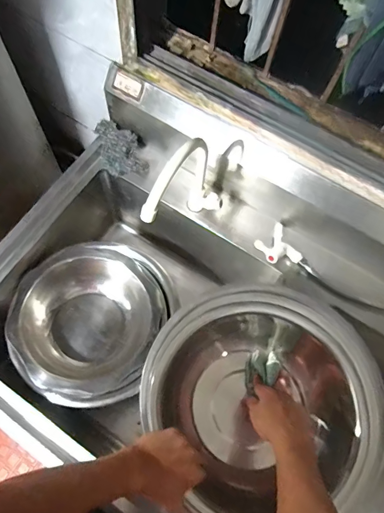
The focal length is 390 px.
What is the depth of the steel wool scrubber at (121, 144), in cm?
93.5
